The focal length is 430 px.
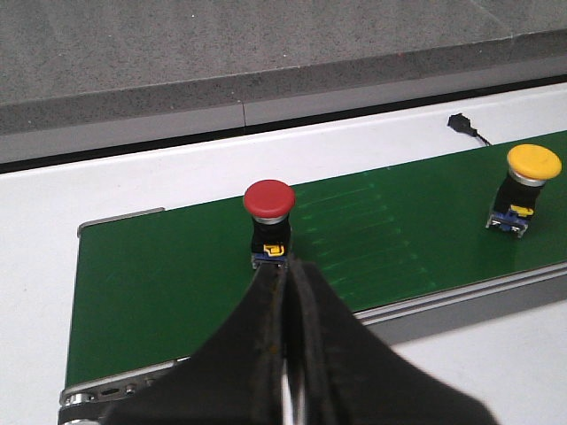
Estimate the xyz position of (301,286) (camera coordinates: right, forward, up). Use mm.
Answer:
(4, 103, -22)

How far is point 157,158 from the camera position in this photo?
57.2 cm

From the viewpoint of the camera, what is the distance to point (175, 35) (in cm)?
60.8

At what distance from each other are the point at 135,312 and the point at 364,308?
0.176 metres

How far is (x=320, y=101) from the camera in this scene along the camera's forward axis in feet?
1.958

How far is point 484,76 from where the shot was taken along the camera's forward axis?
2.074ft

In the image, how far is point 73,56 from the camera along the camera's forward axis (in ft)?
1.876

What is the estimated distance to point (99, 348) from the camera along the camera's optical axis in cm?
31.8

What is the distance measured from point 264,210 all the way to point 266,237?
3.3cm

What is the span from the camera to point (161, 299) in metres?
0.346

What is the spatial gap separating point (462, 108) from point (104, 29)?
526 mm

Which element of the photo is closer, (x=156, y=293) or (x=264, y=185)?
(x=264, y=185)

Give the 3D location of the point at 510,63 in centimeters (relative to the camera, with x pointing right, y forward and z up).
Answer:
(32.0, 61.9, 18.3)

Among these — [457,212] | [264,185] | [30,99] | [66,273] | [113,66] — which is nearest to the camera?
[264,185]

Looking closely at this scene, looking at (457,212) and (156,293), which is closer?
(156,293)

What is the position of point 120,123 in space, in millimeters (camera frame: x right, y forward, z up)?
(-207, 552, 88)

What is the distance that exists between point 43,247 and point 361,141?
1.318ft

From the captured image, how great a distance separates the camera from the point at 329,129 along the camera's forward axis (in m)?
0.605

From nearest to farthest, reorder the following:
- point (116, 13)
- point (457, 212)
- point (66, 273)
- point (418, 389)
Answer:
point (418, 389), point (457, 212), point (66, 273), point (116, 13)

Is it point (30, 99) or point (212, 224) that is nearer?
point (212, 224)

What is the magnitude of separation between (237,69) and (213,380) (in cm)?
51.1

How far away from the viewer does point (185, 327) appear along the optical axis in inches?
12.93

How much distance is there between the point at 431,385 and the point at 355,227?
0.330m
